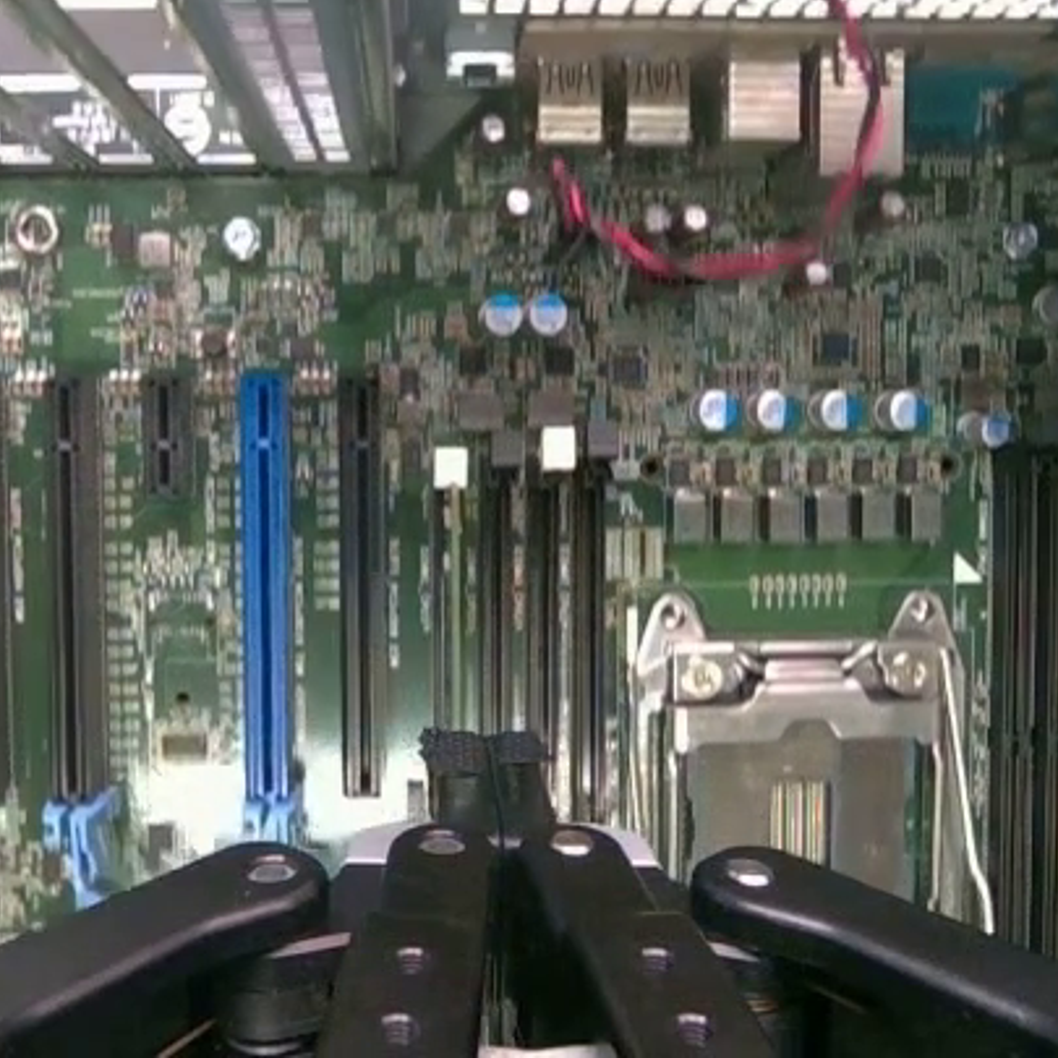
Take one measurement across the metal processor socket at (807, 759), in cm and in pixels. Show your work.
Real size ≈ 7.5 cm
Edges: (636, 762), (965, 758)
Size in the image = √((965 − 636)² + (762 − 758)²) = 329 px
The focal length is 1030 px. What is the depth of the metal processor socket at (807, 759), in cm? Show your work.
Distance = focal length × real size / size in the image = 1030 × 7.5 / 329 = 23.5 cm
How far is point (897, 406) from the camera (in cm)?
22.0
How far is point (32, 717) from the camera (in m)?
0.223
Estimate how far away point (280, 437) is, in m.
0.215
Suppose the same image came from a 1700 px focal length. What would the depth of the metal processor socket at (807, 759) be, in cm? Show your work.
Distance = focal length × real size / size in the image = 1700 × 7.5 / 329 = 38.8 cm
